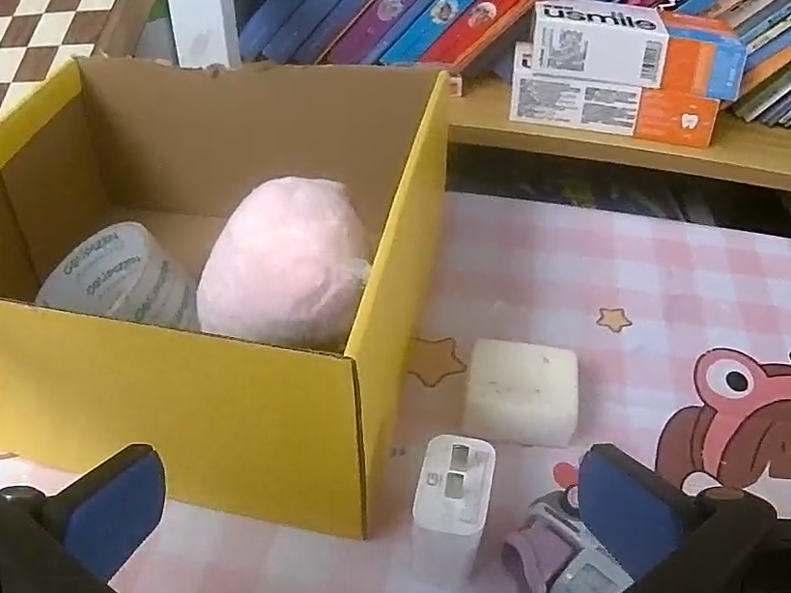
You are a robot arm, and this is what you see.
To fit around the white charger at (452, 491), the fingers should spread 3cm.
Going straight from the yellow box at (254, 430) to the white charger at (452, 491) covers 8cm.
